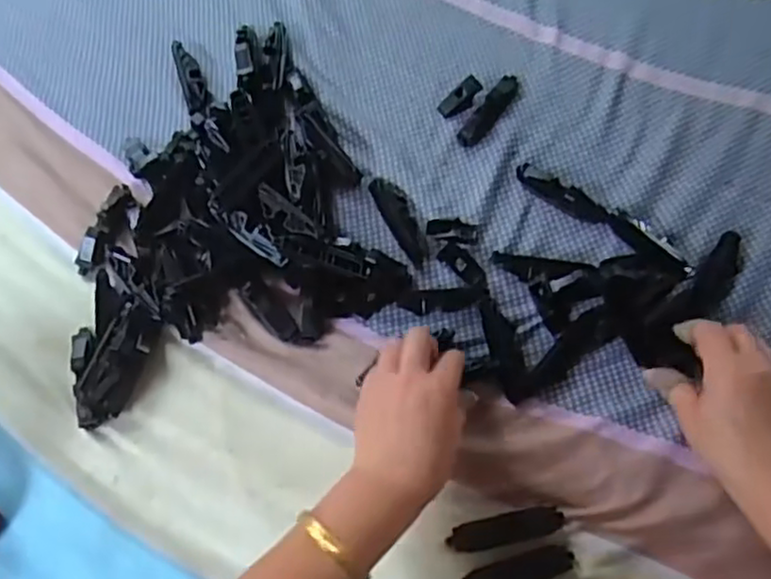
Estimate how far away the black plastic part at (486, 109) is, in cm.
58.8
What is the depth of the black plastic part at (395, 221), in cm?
55.8
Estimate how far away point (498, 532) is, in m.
0.481
